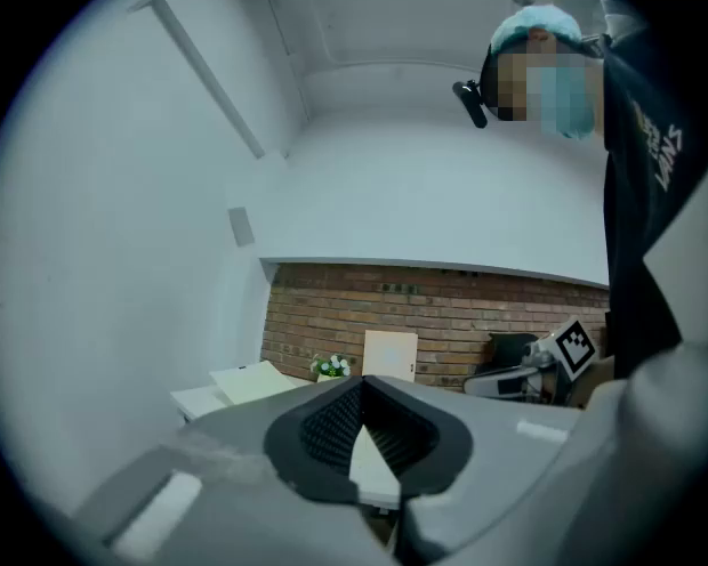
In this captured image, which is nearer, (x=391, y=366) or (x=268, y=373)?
(x=268, y=373)

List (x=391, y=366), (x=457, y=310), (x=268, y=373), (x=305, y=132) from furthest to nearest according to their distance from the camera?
(x=305, y=132)
(x=457, y=310)
(x=391, y=366)
(x=268, y=373)

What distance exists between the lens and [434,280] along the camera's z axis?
0.886m

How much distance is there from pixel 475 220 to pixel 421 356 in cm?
76.8

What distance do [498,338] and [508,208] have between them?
0.748 meters

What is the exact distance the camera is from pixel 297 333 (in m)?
0.941

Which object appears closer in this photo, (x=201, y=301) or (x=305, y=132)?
(x=201, y=301)

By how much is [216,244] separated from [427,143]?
1499mm

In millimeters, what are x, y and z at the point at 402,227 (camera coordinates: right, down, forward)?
(246, -283, 839)

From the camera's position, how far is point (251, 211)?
2.837 ft

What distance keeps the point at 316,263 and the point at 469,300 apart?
0.903 m

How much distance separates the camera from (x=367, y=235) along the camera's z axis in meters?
0.863

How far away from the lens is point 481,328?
76.6 cm

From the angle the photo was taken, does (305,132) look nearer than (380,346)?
No

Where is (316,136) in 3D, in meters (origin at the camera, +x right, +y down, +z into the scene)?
(-0.323, -1.265, 1.219)

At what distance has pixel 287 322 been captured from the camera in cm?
97.1

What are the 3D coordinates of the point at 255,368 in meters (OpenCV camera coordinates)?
(-0.411, 0.351, 0.617)

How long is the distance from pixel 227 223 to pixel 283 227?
0.331m

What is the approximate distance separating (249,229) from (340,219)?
20.68 inches

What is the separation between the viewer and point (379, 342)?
2.532ft

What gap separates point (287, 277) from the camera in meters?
1.056

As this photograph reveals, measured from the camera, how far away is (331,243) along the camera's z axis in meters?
0.889

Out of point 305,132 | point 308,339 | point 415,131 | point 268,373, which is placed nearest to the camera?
point 268,373
